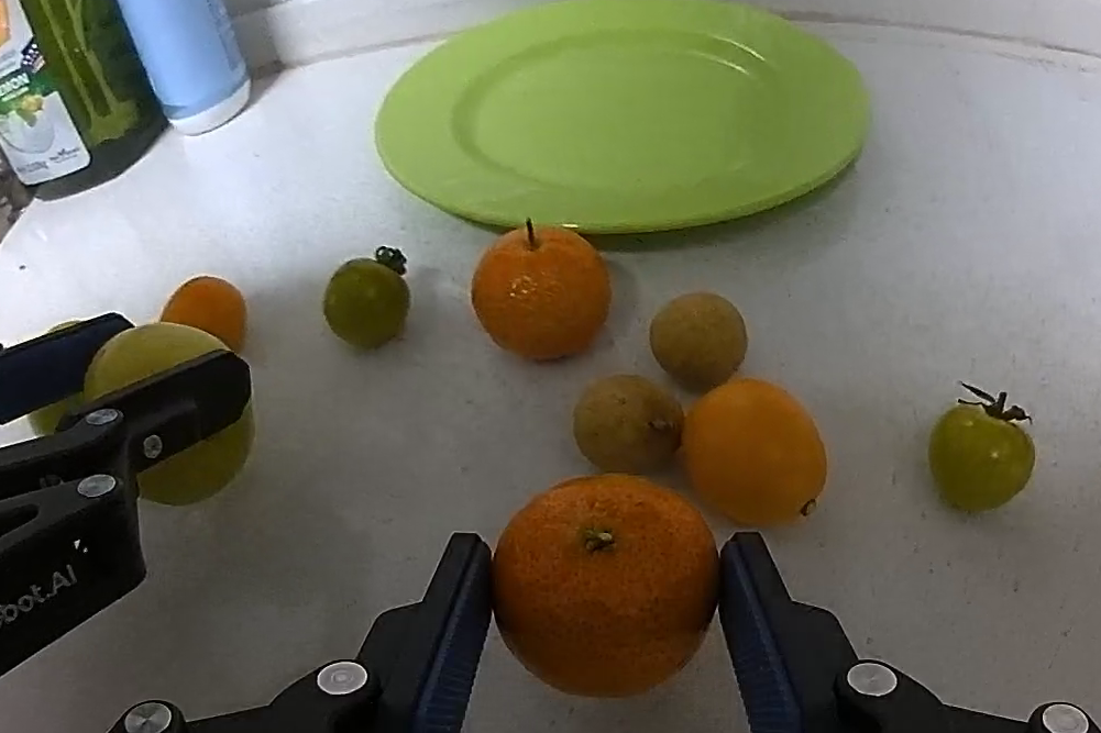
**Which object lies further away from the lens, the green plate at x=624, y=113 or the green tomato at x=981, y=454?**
green plate

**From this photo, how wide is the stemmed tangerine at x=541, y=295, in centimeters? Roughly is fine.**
4

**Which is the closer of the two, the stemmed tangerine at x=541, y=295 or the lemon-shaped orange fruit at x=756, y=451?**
lemon-shaped orange fruit

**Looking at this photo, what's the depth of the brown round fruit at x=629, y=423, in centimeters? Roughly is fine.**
17

